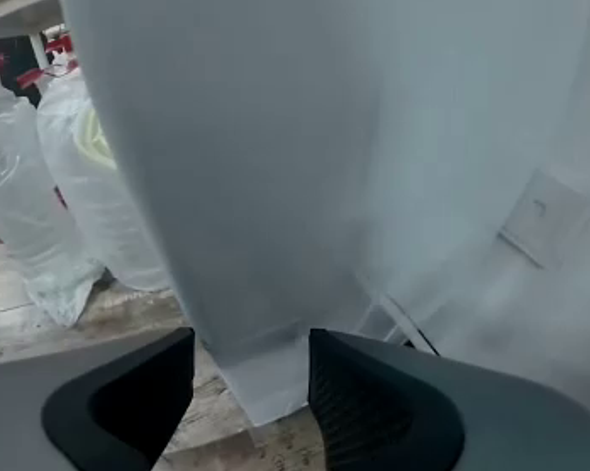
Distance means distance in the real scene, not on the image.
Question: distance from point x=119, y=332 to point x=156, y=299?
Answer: 10.6cm

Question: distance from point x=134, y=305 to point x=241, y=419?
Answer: 31.6cm

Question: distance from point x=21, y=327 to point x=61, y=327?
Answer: 13.0cm

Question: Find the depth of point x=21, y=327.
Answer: 38.3cm

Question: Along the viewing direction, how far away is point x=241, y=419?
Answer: 36.7cm

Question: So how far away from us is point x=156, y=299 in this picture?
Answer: 49.4cm

